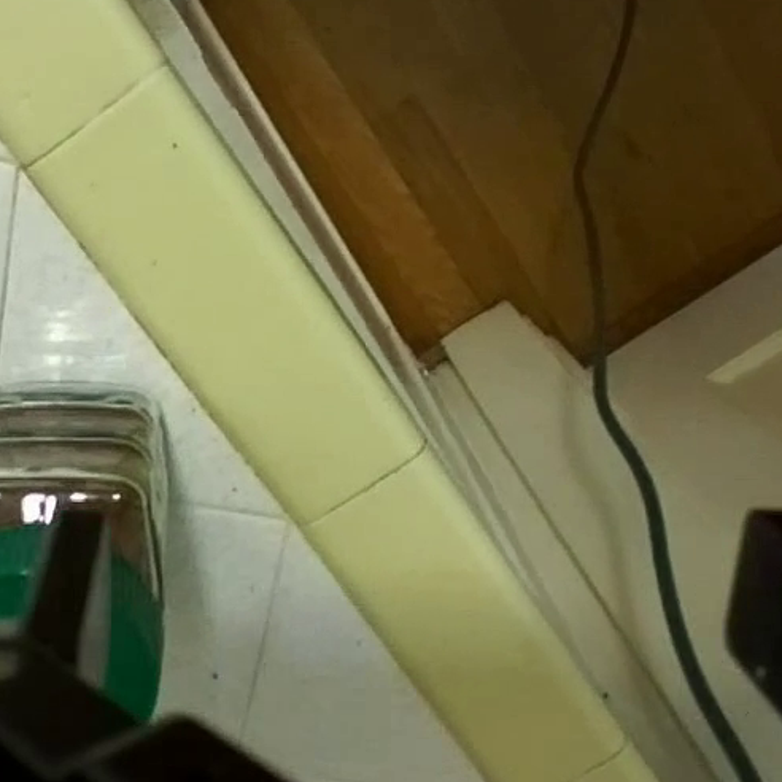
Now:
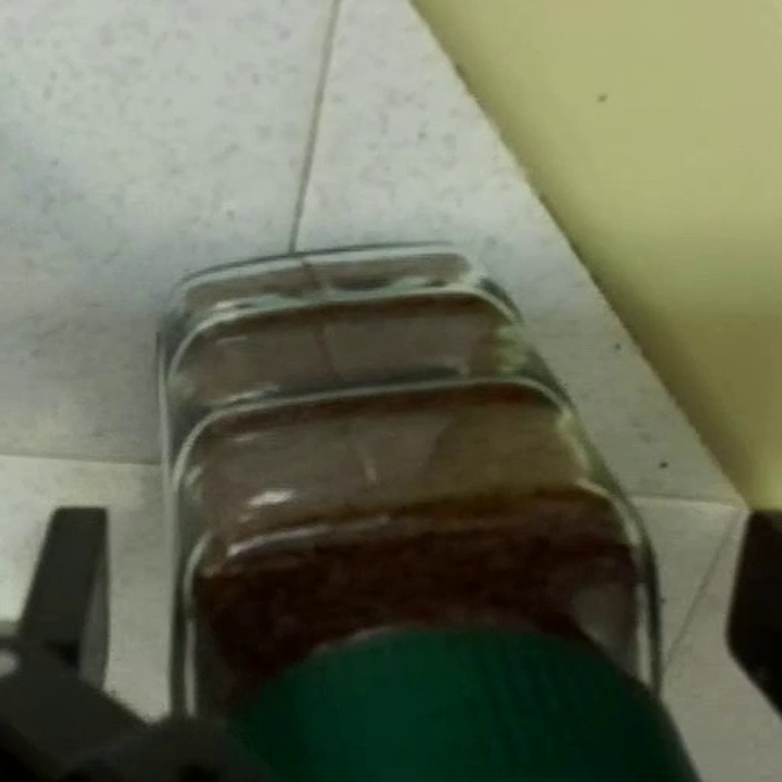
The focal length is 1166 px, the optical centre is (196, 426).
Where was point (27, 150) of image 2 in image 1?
out of view
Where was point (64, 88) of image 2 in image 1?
out of view
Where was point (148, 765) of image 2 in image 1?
on the gripper
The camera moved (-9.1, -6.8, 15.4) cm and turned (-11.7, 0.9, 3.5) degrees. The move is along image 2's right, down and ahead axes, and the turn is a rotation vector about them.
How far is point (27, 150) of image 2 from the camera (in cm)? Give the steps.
Same point in image 1: out of view, so can't triangulate
Depth by eye ≈ 19.7 cm
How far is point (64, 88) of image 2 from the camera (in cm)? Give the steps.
Same point in image 1: out of view, so can't triangulate
Depth by eye ≈ 19.2 cm
